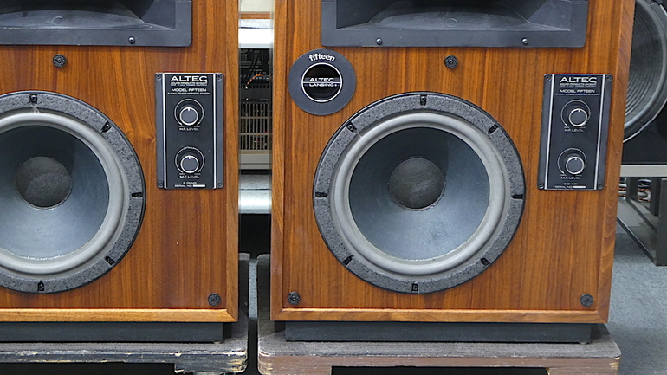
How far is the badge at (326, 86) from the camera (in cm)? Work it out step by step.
Opposite edges: (287, 82), (356, 82)
Real span ≈ 12.9 cm
Apparent span = 356 - 287 = 69 px
Focal length ≈ 1370 px
Depth = focal length × real span / apparent span = 1370 × 12.9 / 69 = 256.1 cm
